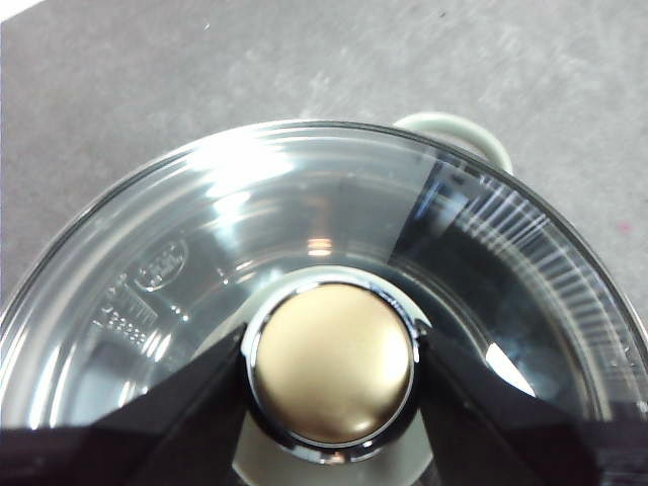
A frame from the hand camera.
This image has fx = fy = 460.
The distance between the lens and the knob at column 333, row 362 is 0.103 metres.
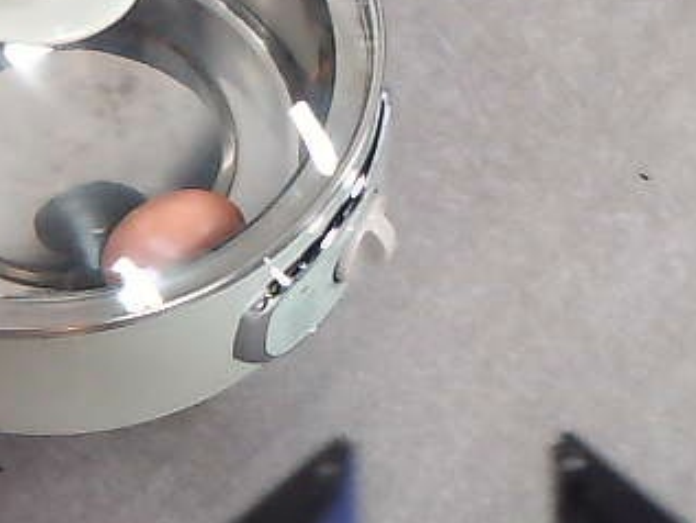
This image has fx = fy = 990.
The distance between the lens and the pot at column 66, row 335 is 0.319 metres.
